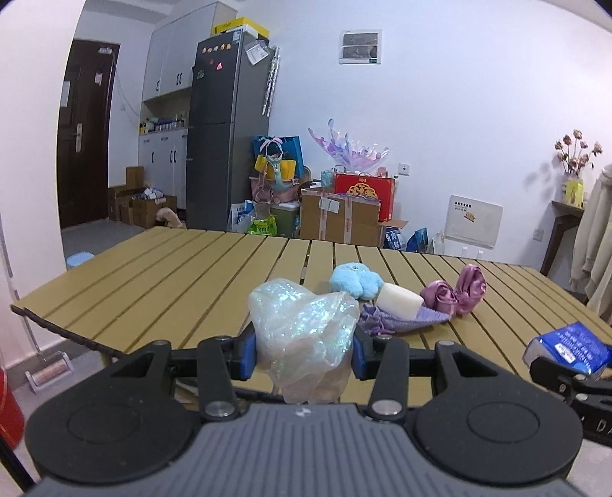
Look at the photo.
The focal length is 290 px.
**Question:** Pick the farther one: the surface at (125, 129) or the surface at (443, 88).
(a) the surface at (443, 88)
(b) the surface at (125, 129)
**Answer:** (b)

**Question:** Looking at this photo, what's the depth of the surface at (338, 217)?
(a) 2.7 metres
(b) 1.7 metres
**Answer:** (b)

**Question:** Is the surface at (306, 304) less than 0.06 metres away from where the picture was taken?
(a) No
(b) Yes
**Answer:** (a)

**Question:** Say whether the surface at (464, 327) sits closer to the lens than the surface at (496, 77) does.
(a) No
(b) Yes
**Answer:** (b)

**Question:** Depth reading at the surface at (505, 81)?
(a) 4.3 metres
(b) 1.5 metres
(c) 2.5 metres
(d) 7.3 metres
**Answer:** (b)

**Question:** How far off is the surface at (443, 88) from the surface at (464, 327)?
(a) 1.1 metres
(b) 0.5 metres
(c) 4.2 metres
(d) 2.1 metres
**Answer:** (d)

